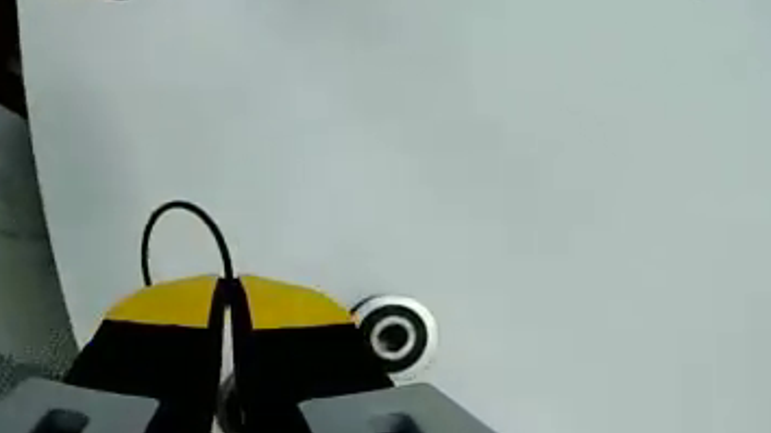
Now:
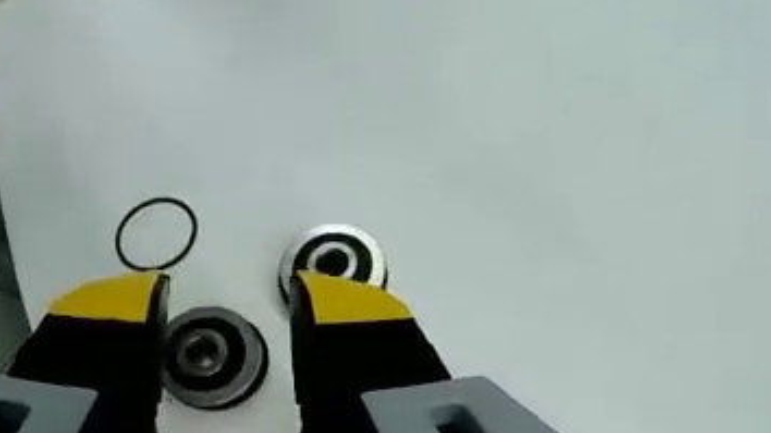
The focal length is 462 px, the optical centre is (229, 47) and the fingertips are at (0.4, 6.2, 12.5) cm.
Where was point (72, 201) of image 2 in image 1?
[108, 185]
